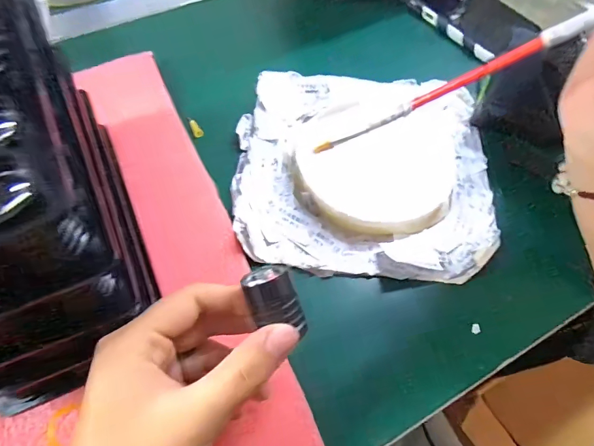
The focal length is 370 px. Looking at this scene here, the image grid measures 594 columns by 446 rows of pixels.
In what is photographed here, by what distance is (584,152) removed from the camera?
0.195 m

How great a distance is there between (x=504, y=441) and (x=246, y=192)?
0.642 meters

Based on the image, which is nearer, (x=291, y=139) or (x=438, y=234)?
(x=438, y=234)

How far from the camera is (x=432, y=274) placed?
259 mm

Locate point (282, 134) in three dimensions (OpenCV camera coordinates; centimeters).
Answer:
(-1.2, -7.4, 31.9)

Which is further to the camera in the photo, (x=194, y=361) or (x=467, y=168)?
(x=467, y=168)

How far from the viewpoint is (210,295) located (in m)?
0.176

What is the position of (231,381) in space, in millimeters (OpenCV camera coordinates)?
(-27, 66, 150)

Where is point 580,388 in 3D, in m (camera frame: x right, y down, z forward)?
(0.465, 0.271, 0.600)

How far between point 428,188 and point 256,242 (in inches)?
5.57

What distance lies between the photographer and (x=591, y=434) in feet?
1.927

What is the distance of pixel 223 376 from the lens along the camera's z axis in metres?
0.151

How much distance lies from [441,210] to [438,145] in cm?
6.7

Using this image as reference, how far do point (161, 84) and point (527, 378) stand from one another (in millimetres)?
726

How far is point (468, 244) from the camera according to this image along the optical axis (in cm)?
27.2

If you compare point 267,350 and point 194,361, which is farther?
point 194,361

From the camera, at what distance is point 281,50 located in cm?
48.4

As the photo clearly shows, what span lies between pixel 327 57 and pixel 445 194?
281mm

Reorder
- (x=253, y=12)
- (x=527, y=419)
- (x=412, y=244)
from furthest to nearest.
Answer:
(x=527, y=419) → (x=253, y=12) → (x=412, y=244)

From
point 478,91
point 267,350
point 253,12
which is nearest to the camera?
point 267,350

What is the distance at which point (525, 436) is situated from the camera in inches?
24.81

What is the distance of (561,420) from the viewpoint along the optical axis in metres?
0.612

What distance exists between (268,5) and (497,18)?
0.261 meters
